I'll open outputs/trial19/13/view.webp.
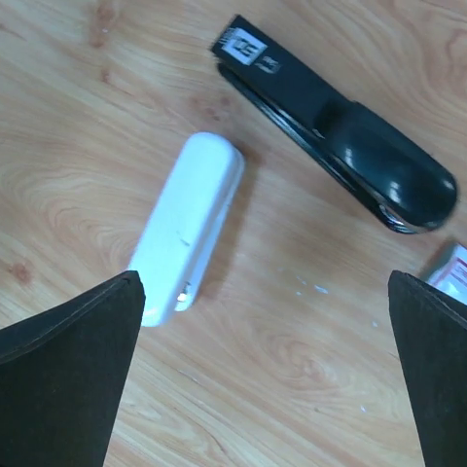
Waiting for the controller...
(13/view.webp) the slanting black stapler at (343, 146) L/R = right
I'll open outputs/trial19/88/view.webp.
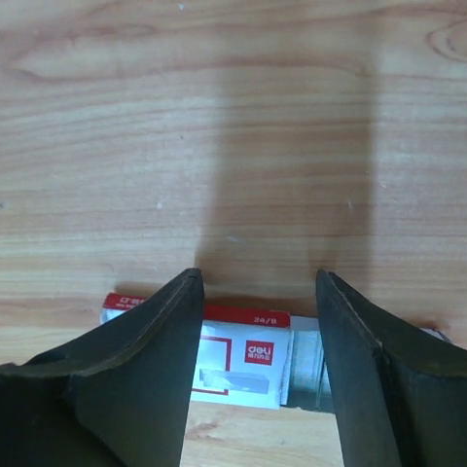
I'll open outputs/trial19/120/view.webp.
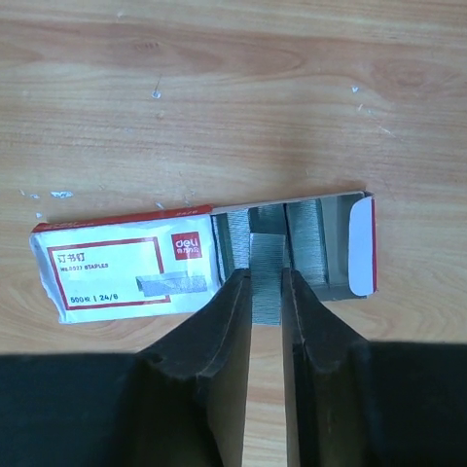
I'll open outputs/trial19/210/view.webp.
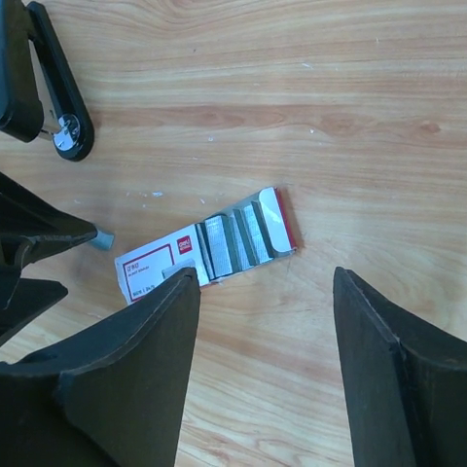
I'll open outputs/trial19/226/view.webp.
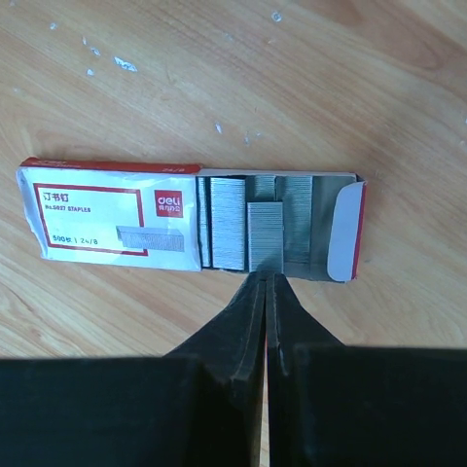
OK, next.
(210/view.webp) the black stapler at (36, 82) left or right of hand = left
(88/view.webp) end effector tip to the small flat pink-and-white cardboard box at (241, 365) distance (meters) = 0.03
